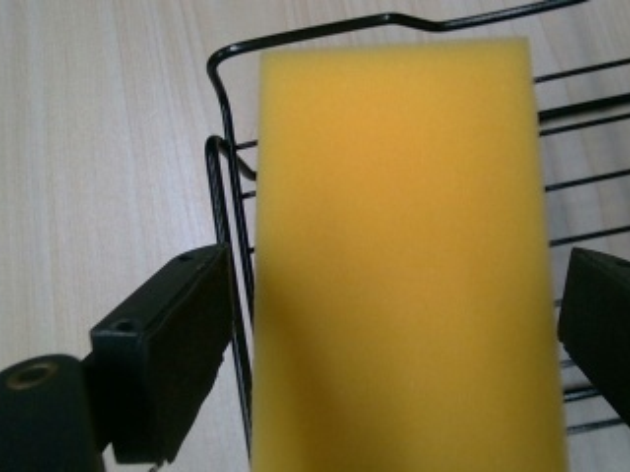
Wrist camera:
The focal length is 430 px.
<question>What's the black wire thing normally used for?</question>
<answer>Holding or storing items.</answer>
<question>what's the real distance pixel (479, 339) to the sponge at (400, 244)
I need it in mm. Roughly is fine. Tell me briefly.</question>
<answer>Looks like 27 mm.</answer>
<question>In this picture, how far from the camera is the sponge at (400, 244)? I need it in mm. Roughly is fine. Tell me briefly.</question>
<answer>About 97 mm.</answer>
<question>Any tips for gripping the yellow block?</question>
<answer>Close gently, since it looks like soft foam that will squash under the fingers.</answer>
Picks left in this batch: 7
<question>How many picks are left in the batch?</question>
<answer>7 picks left.</answer>
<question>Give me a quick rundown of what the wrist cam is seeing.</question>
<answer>A yellow foam block, likely a sponge, fills the middle of the view between two black gripper fingers. Behind it is a black wire rack or basket on a pale wood-grain surface.</answer>
